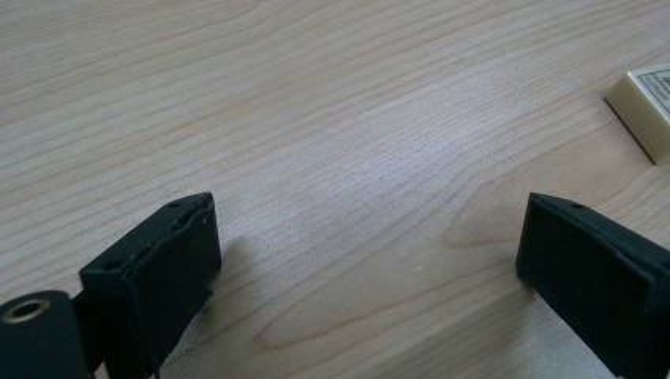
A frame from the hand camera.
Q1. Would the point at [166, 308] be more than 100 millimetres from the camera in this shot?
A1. No.

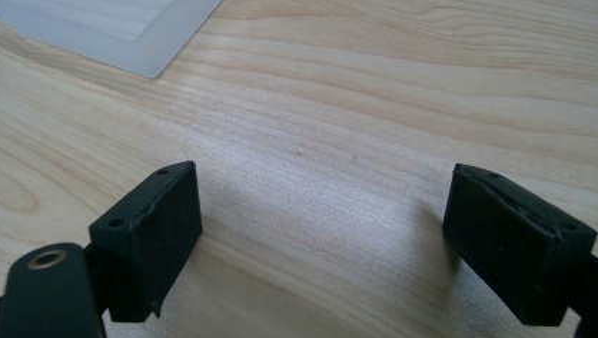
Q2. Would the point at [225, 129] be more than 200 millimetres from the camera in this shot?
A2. No.

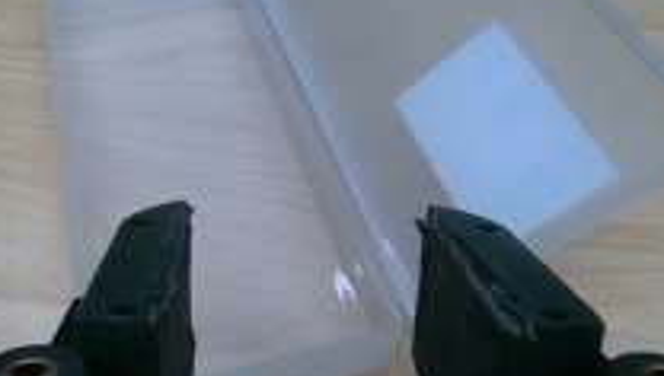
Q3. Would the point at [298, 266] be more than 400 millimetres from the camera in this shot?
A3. No.

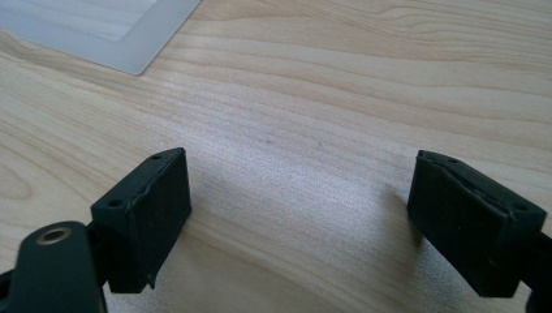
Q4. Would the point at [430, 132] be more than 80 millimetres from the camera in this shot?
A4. Yes.

